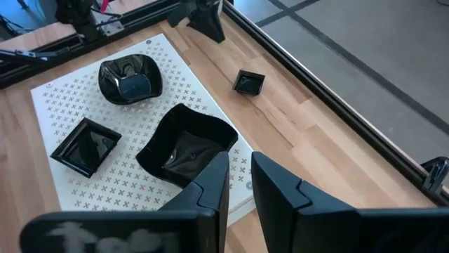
the black plate seen at (130, 77) aperture needed:
0.08 metres
viewer distance to the black plate seen at (130, 77):
0.32 metres
